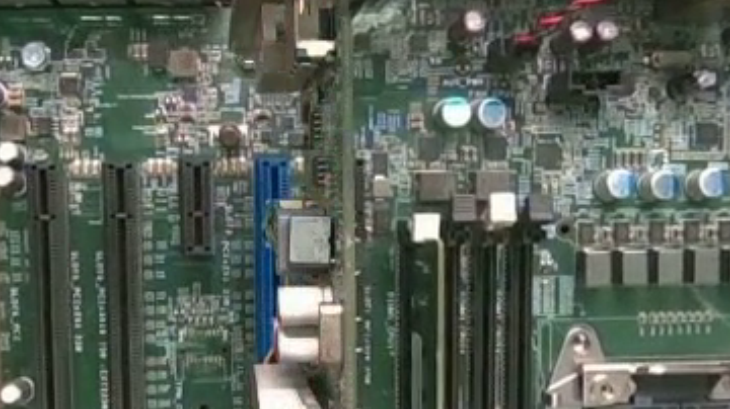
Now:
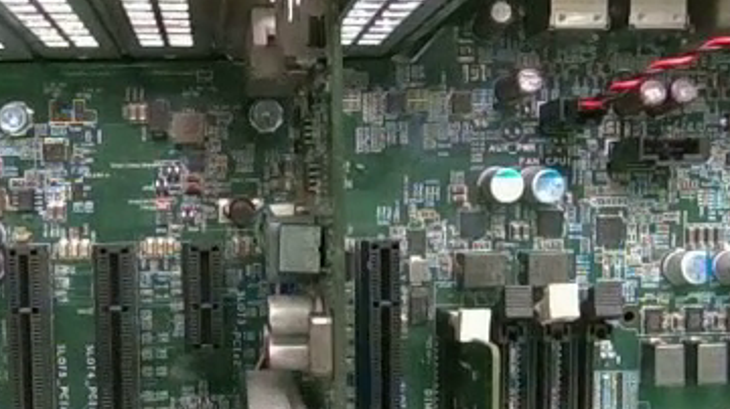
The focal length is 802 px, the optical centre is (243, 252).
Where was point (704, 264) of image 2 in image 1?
[628, 181]
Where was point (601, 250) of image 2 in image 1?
[540, 170]
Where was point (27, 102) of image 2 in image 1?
[45, 42]
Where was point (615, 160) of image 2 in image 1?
[552, 93]
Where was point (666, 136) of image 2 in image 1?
[592, 70]
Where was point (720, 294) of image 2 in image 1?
[644, 210]
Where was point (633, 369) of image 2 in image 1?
[569, 275]
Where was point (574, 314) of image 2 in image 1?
[512, 219]
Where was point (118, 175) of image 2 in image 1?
[124, 104]
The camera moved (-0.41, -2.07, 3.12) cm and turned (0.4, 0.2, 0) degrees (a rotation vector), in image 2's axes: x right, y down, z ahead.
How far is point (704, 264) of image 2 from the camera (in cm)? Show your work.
In image 1: (628, 181)
Lens distortion: small
With the camera's turn undone = (628, 181) rotated by (-0.4, -0.2, 0) degrees = (624, 187)
Shift in x = 624 − 704 = -80 px
Pixels from centre = 624 − 243 = 381 px
Depth = (focal length × move right − pixels from centre × move ahead) / shift = (802 × (-0.41) − 381 × 3.12) / (-80) = (-328.82 − 1188.72) / (-80) = -1517.54 / (-80) = 19.0 cm
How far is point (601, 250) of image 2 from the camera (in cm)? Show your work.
In image 1: (540, 170)
Lens distortion: small
With the camera's turn undone = (540, 170) rotated by (-0.4, -0.2, 0) degrees = (537, 176)
Shift in y = 176 − 250 = -74 px
Pixels from centre = 176 − 252 = -76 px
Depth = (focal length × move down − pixels from centre × move ahead) / shift = (802 × (-2.07) − (-76) × 3.12) / (-74) = (-1660.14 − (-237.12)) / (-74) = -1423.02 / (-74) = 19.2 cm
